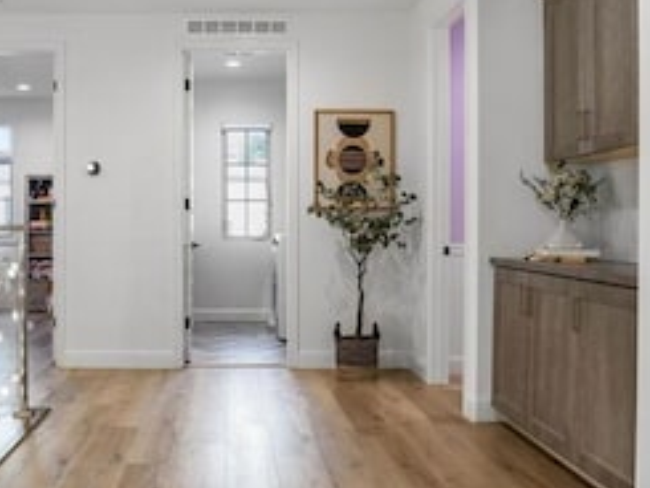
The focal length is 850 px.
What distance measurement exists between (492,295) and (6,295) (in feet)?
8.52

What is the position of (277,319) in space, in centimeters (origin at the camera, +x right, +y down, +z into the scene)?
(-47, 70, 797)

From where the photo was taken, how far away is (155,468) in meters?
3.76

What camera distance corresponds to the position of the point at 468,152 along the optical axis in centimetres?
482

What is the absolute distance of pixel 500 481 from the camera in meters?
3.75

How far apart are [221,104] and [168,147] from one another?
9.34ft

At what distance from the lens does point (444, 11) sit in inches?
213

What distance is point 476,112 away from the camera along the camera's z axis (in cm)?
467

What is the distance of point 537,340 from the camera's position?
13.4 feet

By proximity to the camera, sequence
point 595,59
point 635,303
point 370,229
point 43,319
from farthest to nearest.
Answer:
1. point 43,319
2. point 370,229
3. point 595,59
4. point 635,303

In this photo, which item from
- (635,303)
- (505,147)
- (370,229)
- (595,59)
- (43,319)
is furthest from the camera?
(43,319)

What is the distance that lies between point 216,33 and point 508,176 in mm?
2579

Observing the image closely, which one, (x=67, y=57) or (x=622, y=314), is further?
(x=67, y=57)

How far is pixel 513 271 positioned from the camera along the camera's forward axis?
437cm

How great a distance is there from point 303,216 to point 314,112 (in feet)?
2.48

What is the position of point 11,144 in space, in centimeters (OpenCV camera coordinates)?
(-391, -124, 1023)

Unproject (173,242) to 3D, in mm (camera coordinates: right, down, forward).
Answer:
(-1121, -12, 6174)

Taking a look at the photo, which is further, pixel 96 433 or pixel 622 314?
pixel 96 433

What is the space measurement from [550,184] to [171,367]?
2993mm

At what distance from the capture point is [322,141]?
6205 mm

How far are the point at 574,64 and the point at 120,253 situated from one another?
3450mm

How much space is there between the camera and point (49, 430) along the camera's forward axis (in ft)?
14.2

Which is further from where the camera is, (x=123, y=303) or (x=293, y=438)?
(x=123, y=303)
